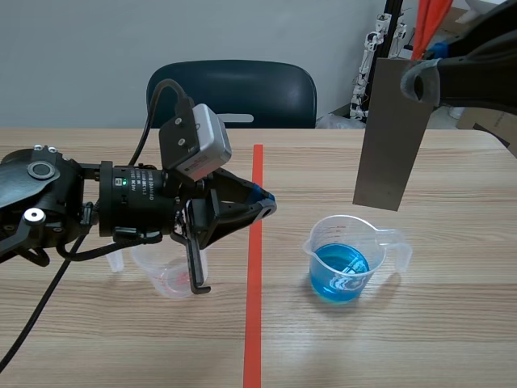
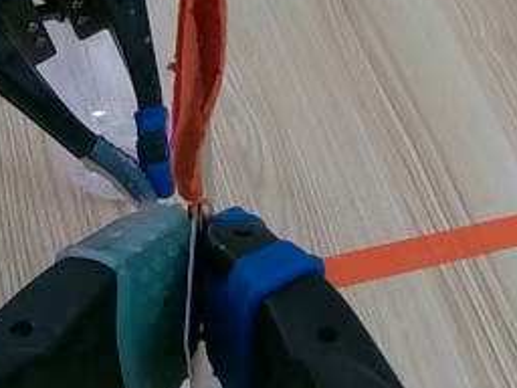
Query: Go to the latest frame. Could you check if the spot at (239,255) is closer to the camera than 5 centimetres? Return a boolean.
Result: False
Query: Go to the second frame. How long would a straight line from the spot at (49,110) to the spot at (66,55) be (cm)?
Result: 25.0 centimetres.
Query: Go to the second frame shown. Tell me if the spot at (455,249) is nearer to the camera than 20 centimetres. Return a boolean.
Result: False
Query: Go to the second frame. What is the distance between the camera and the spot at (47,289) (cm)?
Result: 9.6 centimetres.
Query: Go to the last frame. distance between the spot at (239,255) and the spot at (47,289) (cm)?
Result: 2.6 centimetres.
